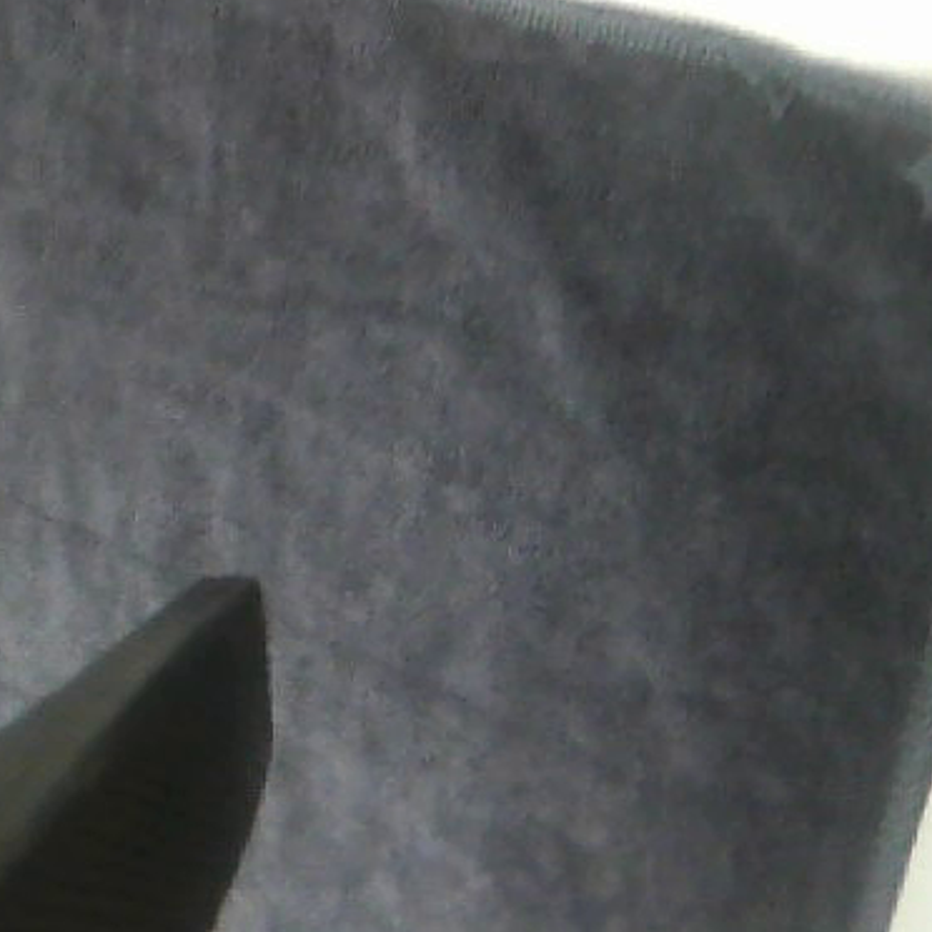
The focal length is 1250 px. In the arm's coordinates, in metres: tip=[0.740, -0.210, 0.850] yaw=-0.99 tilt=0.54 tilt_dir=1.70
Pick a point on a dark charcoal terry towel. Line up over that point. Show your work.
Dark charcoal terry towel: at (582, 344)
Where the gripper would land: (890, 443)
Error right in the picture ≈ -0.059 m
Error up in the picture ≈ 0.012 m
Picture right, in the arm's axes = (cos(yaw), sin(yaw)) = (cos(-0.99), sin(-0.99)) = (0.549, -0.836)
Picture up, in the arm's axes = (-sin(yaw), cos(yaw)) = (0.836, 0.549)
Move = error right · picture right + error up · picture up = -0.059 · (0.549, -0.836) + 0.012 · (0.836, 0.549) = (-0.022, 0.056) m
Target = tip + move = (0.740, -0.210) + (-0.022, 0.056) = (0.718, -0.154) m
Distance to move = √((-0.022)² + 0.056²) = 0.060 m
Lined up before moving (within 0.02 m)? 0.060 ≥ 0.02, so no
